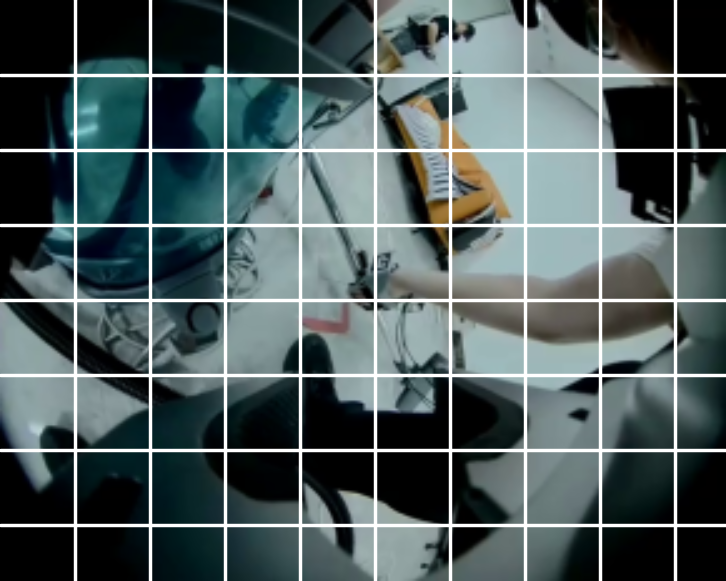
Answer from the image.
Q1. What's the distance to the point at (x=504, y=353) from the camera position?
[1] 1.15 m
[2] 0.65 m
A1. 1

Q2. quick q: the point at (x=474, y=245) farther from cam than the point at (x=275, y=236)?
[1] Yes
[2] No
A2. 1

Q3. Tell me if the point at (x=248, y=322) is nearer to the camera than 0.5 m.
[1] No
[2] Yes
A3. 2

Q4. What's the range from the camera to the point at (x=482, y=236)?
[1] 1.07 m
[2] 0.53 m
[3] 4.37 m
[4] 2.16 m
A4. 1

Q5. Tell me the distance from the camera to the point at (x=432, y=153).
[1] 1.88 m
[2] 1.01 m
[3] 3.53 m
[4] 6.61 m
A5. 2

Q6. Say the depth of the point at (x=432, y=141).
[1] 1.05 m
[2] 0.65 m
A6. 1

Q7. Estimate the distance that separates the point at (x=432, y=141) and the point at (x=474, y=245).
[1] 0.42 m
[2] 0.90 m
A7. 2

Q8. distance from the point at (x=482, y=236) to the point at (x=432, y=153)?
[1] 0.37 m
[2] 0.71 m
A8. 2

